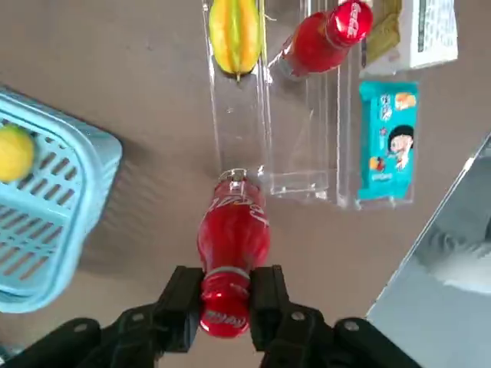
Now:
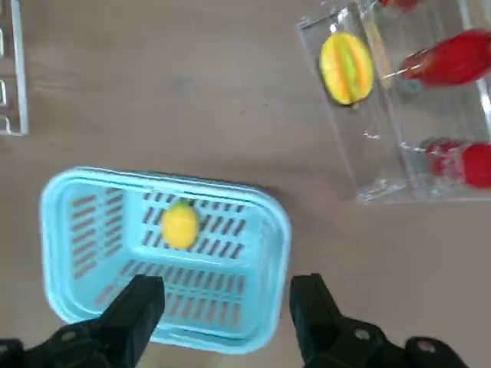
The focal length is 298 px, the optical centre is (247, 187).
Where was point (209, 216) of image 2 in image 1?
[54, 155]
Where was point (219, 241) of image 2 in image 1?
[60, 185]
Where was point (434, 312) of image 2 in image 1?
hidden
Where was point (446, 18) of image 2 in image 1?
hidden
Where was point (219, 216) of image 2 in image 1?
[64, 158]
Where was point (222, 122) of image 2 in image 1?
[91, 49]
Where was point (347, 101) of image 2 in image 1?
[229, 70]
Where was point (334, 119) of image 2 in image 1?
[214, 86]
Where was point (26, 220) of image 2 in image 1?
out of view
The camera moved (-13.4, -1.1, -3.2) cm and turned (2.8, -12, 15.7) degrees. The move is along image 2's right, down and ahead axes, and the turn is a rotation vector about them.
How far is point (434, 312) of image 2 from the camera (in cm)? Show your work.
Match in image 1: hidden, so can't triangulate
Depth ≈ 56.1 cm
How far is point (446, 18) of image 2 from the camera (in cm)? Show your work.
Match in image 1: hidden, so can't triangulate
Depth ≈ 44.2 cm
